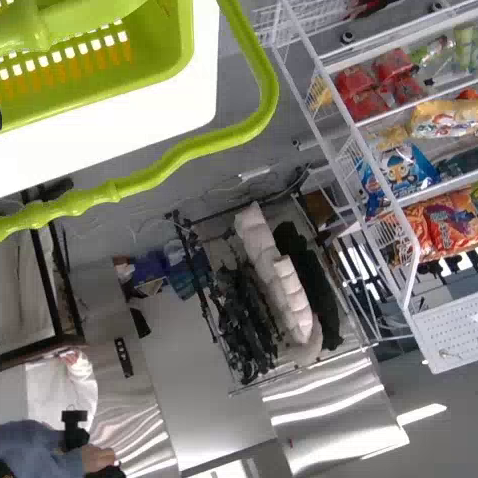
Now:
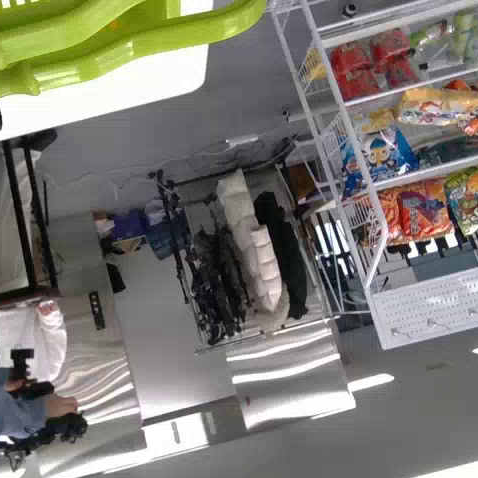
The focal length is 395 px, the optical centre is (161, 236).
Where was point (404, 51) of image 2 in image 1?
[408, 68]
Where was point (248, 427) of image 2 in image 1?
[294, 472]
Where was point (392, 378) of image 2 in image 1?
[444, 408]
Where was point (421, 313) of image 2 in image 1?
[469, 331]
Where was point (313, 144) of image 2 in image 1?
[327, 169]
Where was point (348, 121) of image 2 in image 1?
[362, 141]
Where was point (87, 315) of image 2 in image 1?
[115, 363]
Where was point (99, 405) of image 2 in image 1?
[134, 458]
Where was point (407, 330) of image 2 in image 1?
[457, 351]
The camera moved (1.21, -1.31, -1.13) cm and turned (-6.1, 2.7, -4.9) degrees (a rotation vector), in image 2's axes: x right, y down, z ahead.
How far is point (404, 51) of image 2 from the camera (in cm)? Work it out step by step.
Match in image 1: (408, 68)
Lens distortion: small
Corrected for the turn = (408, 68) rotated by (6.1, -2.7, 4.9) degrees = (409, 44)
Disparity in y = 44 - 51 = -7 px, too small to triangulate
Depth ~ 136.2 cm
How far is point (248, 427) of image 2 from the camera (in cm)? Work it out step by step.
Match in image 1: (294, 472)
Lens distortion: small
Corrected for the turn = (294, 472) rotated by (6.1, -2.7, 4.9) degrees = (249, 424)
Disparity in y = 424 - 427 = -3 px, too small to triangulate
Depth ~ 356.5 cm
